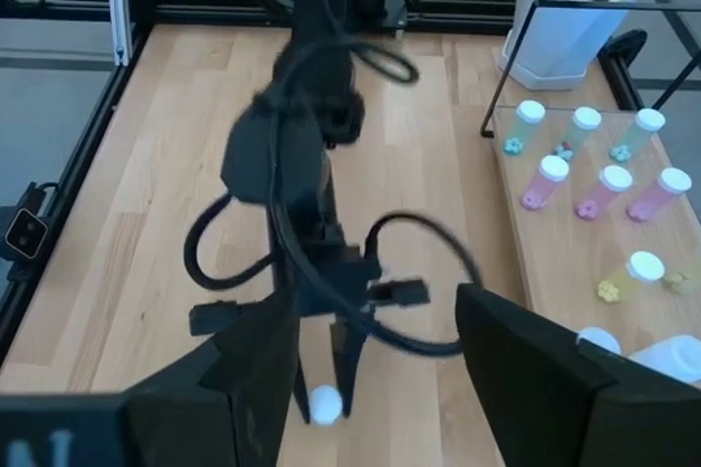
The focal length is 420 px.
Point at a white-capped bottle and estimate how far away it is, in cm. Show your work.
Pixel: (327, 407)
Endpoints: (325, 384), (325, 424)
Size in pixels = 424 - 384 = 40 px
Actual size: about 3.0 cm
Distance = focal length * actual size / size in pixels = 420 * 3.0 / 40 = 31.5 cm
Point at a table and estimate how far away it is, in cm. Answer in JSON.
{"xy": [170, 169], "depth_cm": 53.7}
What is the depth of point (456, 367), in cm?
40.7
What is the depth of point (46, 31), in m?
1.973
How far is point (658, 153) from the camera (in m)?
0.491
